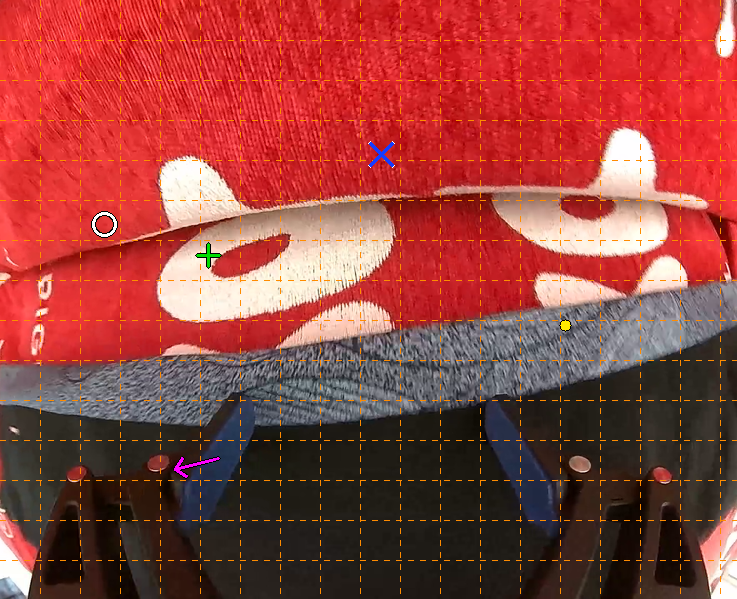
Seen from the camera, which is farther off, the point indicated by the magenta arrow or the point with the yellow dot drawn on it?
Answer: the point with the yellow dot drawn on it
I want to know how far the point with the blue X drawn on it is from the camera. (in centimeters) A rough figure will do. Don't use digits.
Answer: thirteen centimetres
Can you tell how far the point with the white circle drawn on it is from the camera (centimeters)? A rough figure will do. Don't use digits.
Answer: fifteen centimetres
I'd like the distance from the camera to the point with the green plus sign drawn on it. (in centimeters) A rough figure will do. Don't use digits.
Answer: eighteen centimetres
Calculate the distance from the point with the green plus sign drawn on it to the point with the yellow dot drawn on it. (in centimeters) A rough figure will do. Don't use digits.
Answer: twenty-one centimetres
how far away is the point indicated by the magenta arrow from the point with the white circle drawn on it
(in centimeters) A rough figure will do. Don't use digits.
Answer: seventeen centimetres
